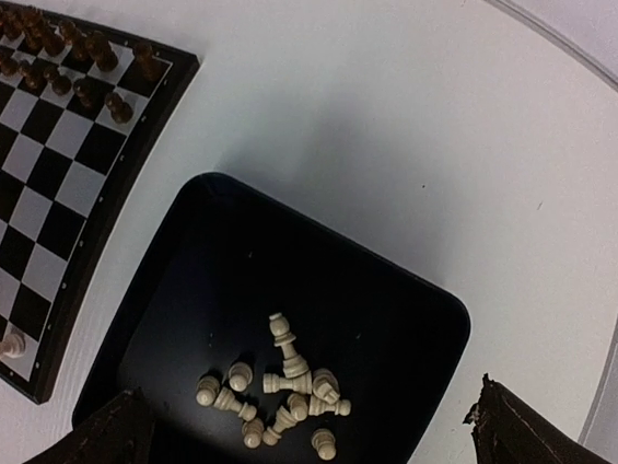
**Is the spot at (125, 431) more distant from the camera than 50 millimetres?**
Yes

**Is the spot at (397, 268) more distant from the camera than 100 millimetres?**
Yes

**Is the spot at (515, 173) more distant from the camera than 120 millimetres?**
Yes

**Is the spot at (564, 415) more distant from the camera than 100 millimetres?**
Yes

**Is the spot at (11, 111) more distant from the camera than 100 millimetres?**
Yes

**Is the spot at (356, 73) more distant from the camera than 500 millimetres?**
No

